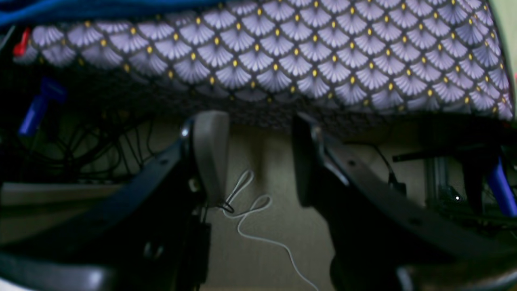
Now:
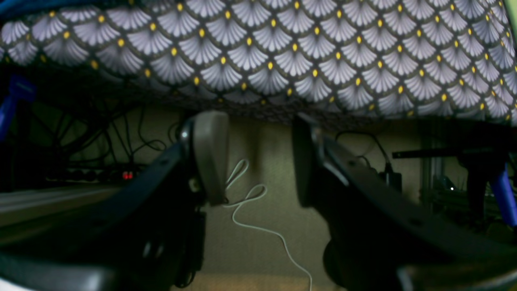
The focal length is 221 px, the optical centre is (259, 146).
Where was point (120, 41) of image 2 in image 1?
[149, 48]
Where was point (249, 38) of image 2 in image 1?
[256, 45]
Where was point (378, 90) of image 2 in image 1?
[370, 87]
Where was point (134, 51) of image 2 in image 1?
[160, 56]
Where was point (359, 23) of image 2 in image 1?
[351, 32]
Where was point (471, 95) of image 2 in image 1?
[456, 91]
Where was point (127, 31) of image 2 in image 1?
[154, 40]
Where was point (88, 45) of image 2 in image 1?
[123, 52]
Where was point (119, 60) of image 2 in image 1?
[147, 64]
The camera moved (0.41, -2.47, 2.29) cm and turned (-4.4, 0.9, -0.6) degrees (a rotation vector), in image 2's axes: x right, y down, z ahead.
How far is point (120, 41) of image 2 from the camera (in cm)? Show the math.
Match in image 1: (149, 48)
Lens distortion: small
Corrected for the turn = (149, 48) rotated by (4.4, -0.9, 0.6) degrees = (141, 25)
Disparity in x = 141 − 120 = 21 px
Pixels from centre = 141 − 259 = -118 px
Depth = (focal length × move right − pixels from centre × move ahead) / disparity = (221 × 0.41 − (-118) × 2.29) / 21 = (90.61 − (-270.22)) / 21 = 360.83 / 21 = 17.2 cm
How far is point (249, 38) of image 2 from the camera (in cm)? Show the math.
Match in image 1: (256, 45)
Lens distortion: small
Corrected for the turn = (256, 45) rotated by (4.4, -0.9, 0.6) degrees = (254, 24)
Disparity in y = 24 − 38 = -14 px
Pixels from centre = 24 − 146 = -122 px
Depth = (focal length × move down − pixels from centre × move ahead) / disparity = (221 × (-2.47) − (-122) × 2.29) / (-14) = (-545.87 − (-279.38)) / (-14) = -266.49 / (-14) = 19.0 cm
